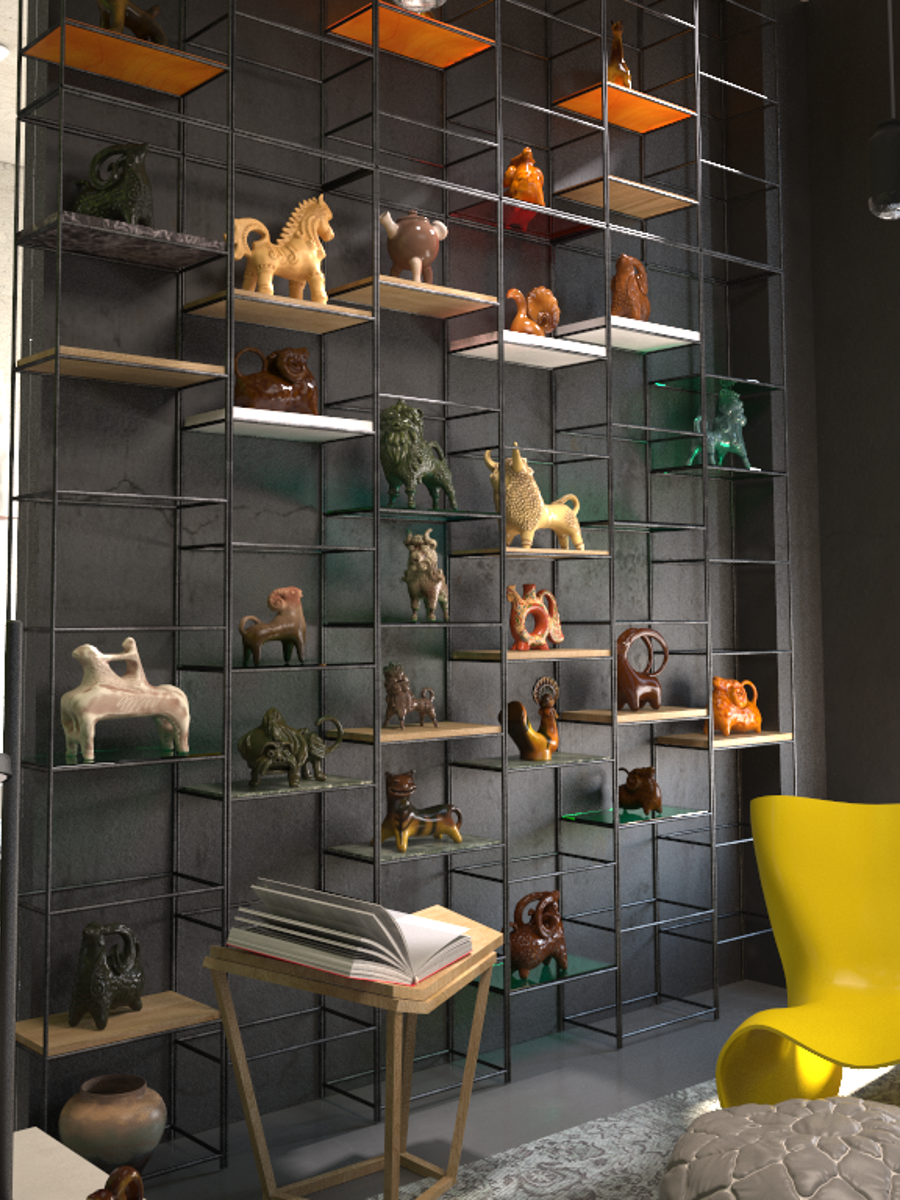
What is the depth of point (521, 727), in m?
4.457
